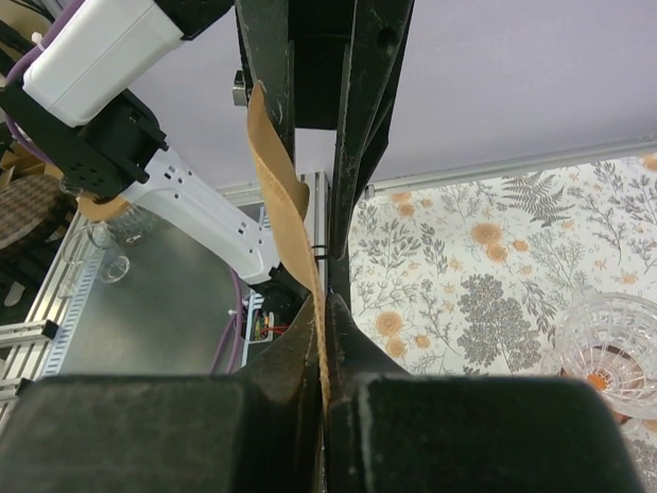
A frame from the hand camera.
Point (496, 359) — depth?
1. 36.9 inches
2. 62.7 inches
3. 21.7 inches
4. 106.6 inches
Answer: 3
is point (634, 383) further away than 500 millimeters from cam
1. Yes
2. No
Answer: 2
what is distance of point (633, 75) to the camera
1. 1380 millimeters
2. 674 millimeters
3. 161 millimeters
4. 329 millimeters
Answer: 2
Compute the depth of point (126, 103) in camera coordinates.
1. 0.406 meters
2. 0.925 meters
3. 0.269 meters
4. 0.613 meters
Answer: 1
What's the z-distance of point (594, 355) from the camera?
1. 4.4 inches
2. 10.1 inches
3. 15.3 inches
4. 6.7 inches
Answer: 3
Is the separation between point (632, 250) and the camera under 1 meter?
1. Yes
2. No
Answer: 1
